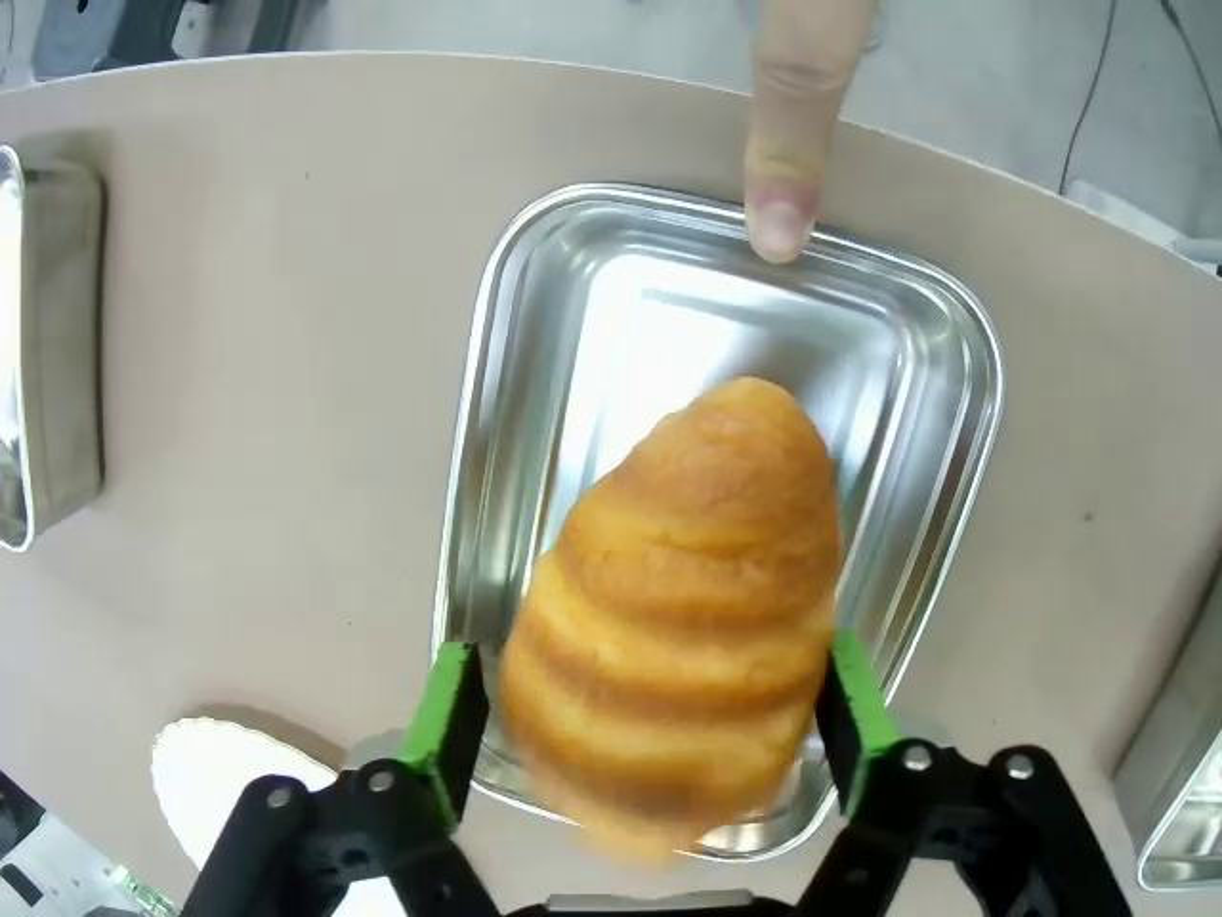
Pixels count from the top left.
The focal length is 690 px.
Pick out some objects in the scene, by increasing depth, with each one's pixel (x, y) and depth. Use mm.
- silver metal tray: [50, 211], 200 mm
- silver metal tray: [604, 310], 208 mm
- white oval object: [201, 767], 311 mm

